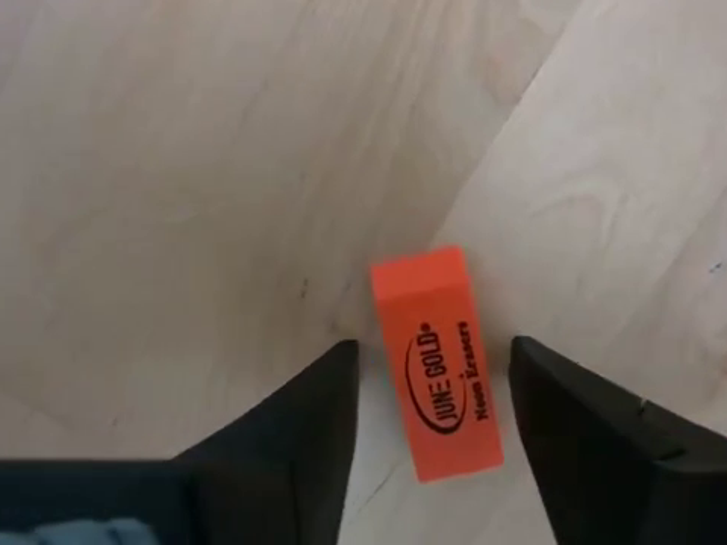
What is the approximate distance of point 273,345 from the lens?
108mm

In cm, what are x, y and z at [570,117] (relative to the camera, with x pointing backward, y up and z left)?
(-9.5, 3.1, -4.1)

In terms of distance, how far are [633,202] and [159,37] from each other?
99 millimetres

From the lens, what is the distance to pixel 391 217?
10.1 cm

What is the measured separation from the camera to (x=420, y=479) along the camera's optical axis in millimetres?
104

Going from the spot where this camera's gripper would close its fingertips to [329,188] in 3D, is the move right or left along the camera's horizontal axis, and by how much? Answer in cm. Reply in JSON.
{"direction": "left", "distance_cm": 2.2}

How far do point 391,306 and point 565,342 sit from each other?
40mm

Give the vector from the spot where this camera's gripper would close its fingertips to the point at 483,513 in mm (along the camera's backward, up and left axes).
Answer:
(-6, -38, -13)

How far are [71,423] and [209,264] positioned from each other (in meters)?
0.050

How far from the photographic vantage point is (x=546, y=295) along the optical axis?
10.2 centimetres

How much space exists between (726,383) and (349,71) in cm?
10.5

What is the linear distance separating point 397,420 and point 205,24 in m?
0.091

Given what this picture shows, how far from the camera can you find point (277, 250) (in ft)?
0.341

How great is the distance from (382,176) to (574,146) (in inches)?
1.53

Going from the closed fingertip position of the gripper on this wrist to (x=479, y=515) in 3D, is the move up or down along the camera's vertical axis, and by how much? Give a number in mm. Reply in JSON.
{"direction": "down", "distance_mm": 39}

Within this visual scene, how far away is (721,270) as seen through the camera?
99 millimetres

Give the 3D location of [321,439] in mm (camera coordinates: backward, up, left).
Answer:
(-72, -24, 6)

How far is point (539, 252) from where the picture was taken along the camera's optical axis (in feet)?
0.330

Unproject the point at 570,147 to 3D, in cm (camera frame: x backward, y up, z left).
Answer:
(-9.6, 2.5, -4.1)

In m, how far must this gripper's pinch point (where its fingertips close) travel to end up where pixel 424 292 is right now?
0.020

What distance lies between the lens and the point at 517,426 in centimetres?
10.0

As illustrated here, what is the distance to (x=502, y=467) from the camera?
111 mm
